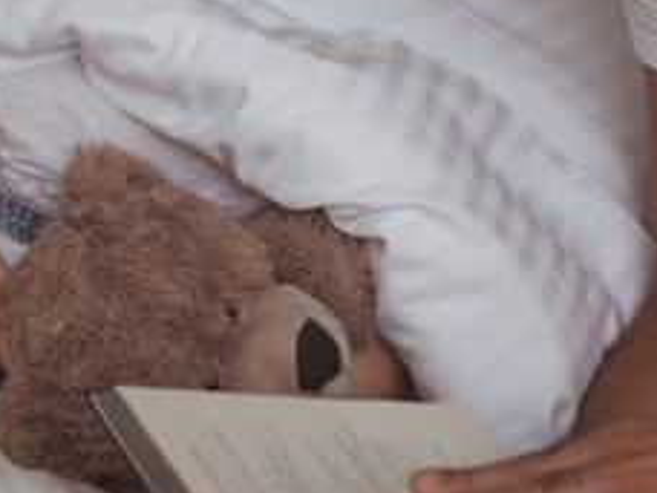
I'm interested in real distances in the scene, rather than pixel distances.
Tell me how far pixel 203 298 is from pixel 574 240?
0.30 meters

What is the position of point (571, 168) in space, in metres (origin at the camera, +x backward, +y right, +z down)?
(-1.53, 0.16, -0.05)

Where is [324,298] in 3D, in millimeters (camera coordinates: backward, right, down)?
(-1404, -3, 31)

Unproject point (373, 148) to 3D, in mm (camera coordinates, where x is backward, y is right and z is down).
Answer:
(-1397, 27, -59)

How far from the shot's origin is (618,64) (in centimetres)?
161

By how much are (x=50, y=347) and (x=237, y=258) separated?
122 millimetres

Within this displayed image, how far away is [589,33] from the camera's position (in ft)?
5.28

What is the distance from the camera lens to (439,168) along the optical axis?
1412 mm

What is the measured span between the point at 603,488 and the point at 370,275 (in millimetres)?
274

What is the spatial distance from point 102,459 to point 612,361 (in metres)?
0.34

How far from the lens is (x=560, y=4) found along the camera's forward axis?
161cm

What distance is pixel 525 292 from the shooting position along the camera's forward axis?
4.68 ft

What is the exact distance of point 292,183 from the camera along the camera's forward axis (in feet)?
4.60

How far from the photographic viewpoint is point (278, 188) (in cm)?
141

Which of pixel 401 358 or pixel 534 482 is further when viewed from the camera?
pixel 401 358

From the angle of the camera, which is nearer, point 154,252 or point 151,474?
point 151,474

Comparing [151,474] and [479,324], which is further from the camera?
[479,324]

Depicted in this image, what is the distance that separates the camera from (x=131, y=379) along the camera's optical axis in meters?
1.30

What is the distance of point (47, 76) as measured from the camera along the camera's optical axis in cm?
146

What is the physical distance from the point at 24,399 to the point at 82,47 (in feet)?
0.79

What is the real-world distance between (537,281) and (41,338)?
1.05ft
